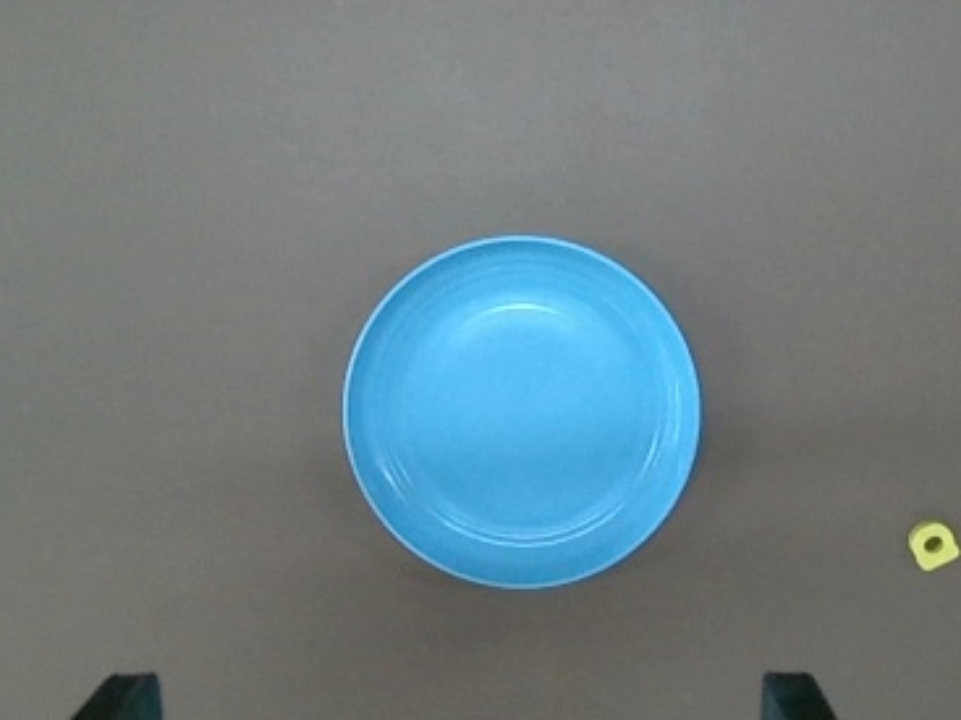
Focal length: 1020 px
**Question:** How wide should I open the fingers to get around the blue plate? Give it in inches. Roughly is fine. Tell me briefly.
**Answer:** It's about 8 inches across.

